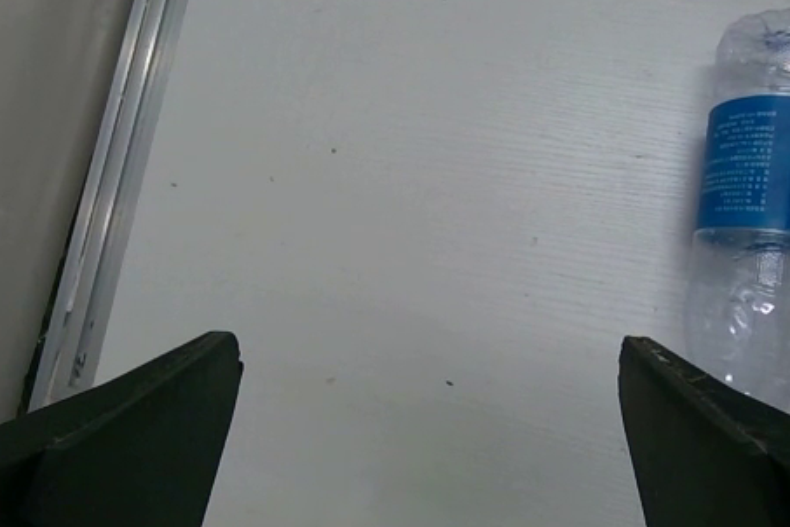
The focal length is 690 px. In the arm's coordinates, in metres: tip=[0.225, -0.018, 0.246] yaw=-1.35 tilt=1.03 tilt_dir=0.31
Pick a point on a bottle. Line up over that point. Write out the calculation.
Bottle: at (782, 74)
Spot straight below the gripper: (504, 361)
Error right in the image ~ 0.137 m
Error up in the image ~ 0.133 m
Image right, in the arm's axes = (cos(yaw), sin(yaw)) = (cos(-1.35), sin(-1.35)) = (0.219, -0.976)
Image up, in the arm's axes = (-sin(yaw), cos(yaw)) = (0.976, 0.219)
Move = error right * image right + error up * image up = 0.137 * (0.219, -0.976) + 0.133 * (0.976, 0.219) = (0.160, -0.105) m
Goal = tip + move = (0.225, -0.018) + (0.160, -0.105) = (0.385, -0.123) m
Length of the move = sqrt(0.160**2 + (-0.105)**2) = 0.191 m
Already lined up (within 0.02 m)? 0.191 >= 0.02, so no
